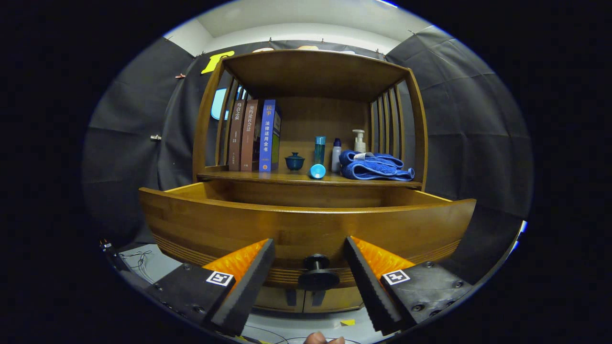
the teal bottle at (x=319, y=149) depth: 21 in
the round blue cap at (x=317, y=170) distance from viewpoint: 13 in
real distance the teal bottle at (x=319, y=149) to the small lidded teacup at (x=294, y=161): 4 in
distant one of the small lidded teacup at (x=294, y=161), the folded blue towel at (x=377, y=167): the small lidded teacup
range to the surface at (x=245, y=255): 4 in
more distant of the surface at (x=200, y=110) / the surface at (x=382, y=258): the surface at (x=200, y=110)
